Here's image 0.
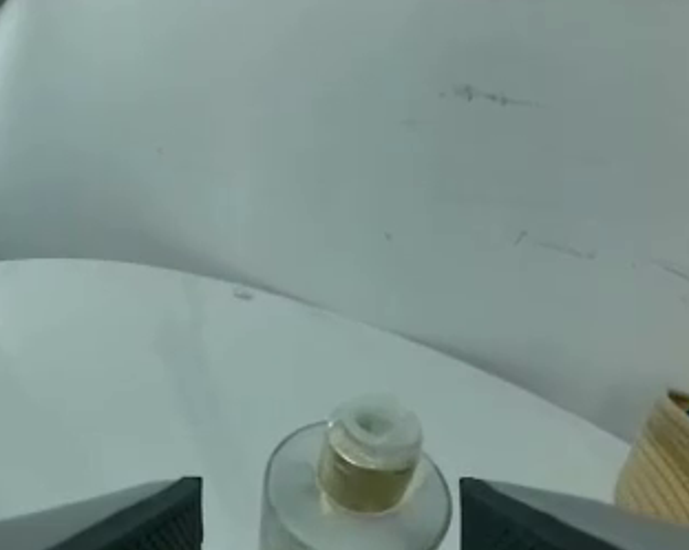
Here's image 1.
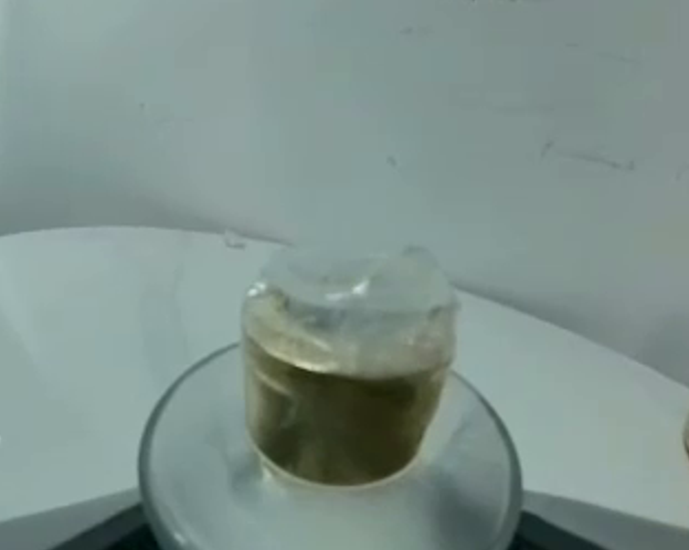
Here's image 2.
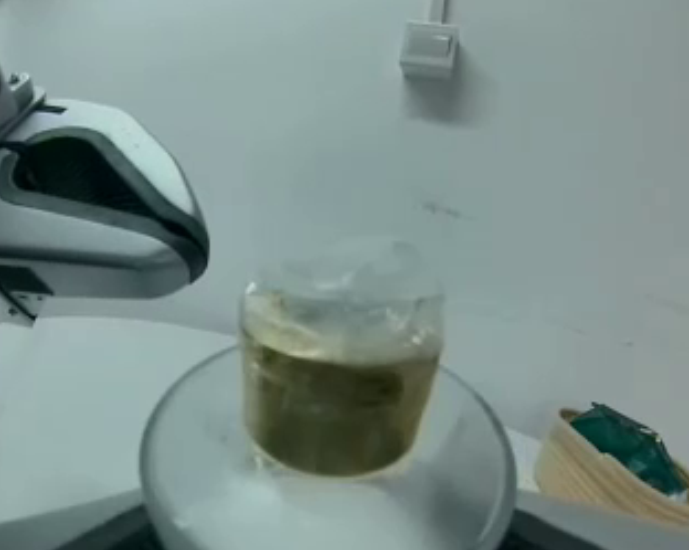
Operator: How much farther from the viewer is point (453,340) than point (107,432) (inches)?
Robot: 10.5
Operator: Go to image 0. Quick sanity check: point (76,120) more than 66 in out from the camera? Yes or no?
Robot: no
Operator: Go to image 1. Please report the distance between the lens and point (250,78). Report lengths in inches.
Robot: 17.3
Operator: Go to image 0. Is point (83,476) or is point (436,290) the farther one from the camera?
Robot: point (436,290)
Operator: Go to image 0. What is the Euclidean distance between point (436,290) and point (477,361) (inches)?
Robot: 4.1
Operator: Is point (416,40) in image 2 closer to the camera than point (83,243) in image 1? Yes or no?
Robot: no
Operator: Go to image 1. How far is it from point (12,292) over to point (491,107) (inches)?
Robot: 21.6
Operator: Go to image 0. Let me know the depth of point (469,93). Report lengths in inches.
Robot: 14.8
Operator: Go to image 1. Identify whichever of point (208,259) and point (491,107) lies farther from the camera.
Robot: point (208,259)
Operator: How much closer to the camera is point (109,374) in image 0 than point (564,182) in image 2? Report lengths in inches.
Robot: 9.4
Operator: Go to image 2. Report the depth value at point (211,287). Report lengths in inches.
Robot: 27.7
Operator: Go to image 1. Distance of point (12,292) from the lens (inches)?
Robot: 10.6
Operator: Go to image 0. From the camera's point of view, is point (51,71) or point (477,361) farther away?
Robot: point (51,71)
